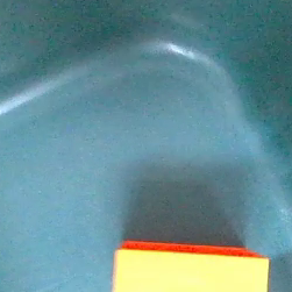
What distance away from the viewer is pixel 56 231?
170 millimetres

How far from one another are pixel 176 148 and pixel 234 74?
0.113ft

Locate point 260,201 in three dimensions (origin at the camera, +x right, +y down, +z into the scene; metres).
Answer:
(0.043, 0.021, 0.173)

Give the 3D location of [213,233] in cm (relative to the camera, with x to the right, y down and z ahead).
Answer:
(2.6, 3.3, 17.2)

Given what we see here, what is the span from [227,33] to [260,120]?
0.035 m

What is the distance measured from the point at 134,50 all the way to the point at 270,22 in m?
0.053

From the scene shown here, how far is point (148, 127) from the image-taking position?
0.175 metres

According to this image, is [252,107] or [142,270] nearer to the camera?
[142,270]

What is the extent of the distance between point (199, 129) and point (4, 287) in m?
0.096

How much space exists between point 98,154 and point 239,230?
2.40 inches

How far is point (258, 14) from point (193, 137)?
0.053 meters

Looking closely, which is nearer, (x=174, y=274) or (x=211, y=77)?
(x=174, y=274)

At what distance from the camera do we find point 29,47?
0.488ft

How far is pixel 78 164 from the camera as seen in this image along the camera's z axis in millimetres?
173

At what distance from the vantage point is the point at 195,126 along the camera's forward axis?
0.176 m

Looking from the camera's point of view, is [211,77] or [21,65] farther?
[211,77]

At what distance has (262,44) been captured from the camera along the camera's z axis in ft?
0.488

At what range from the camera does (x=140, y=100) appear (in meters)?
0.176

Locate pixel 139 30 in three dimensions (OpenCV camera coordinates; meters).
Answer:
(-0.003, -0.040, 0.164)

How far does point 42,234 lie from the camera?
0.170 metres

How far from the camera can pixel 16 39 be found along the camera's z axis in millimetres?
143
